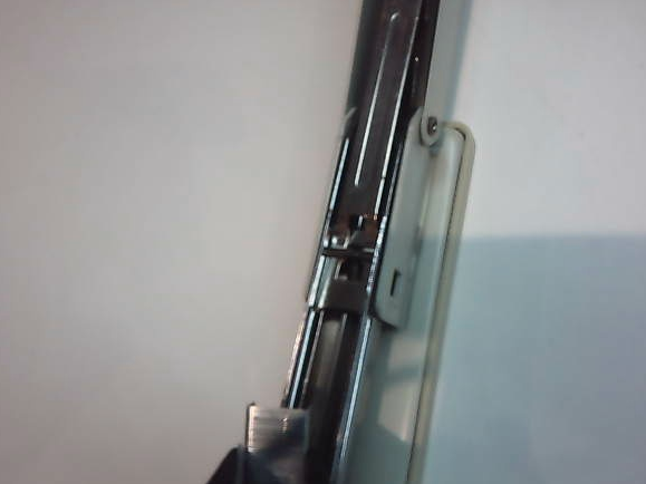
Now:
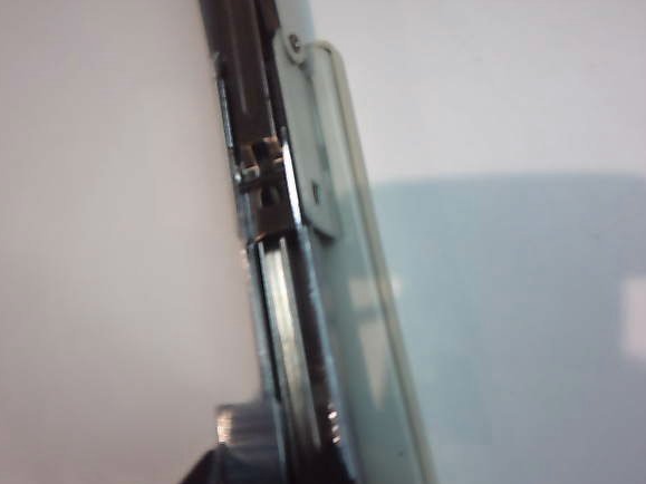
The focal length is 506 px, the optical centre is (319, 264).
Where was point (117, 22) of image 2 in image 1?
[202, 95]
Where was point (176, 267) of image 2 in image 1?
[253, 336]
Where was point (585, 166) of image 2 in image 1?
out of view
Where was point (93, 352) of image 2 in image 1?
[162, 423]
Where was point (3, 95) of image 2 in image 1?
[88, 161]
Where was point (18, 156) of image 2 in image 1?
[99, 221]
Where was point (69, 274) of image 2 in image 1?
[143, 340]
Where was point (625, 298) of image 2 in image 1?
out of view
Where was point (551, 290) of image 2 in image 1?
out of view
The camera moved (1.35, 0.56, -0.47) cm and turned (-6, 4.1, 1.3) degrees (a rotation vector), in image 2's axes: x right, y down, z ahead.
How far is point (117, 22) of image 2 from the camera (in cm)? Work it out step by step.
Match in image 1: (202, 95)
Lens distortion: small
Corrected for the turn = (202, 95) rotated by (6, -4.1, -1.3) degrees = (153, 33)
Disparity in x = 153 - 117 = 36 px
Pixels from centre = 153 - 319 = -166 px
Depth = (focal length * move right - pixels from centre * move ahead) / disparity = (506 * 1.35 - (-166) * (-0.47)) / 36 = (683.1 - 78.02) / 36 = 605.08 / 36 = 16.8 cm
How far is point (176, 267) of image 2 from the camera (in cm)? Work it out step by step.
Match in image 1: (253, 336)
Lens distortion: small
Corrected for the turn = (253, 336) rotated by (6, -4.1, -1.3) degrees = (218, 285)
Disparity in x = 218 - 176 = 42 px
Pixels from centre = 218 - 319 = -101 px
Depth = (focal length * move right - pixels from centre * move ahead) / disparity = (506 * 1.35 - (-101) * (-0.47)) / 42 = (683.1 - 47.47) / 42 = 635.63 / 42 = 15.1 cm
